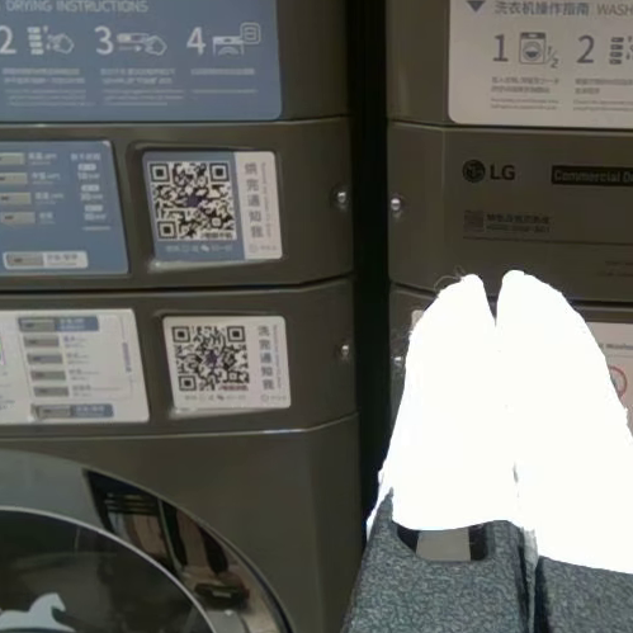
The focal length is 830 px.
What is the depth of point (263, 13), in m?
0.58
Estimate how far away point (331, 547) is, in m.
0.79
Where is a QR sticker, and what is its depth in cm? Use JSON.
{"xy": [227, 350], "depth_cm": 68.8}
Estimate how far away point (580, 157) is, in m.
0.60
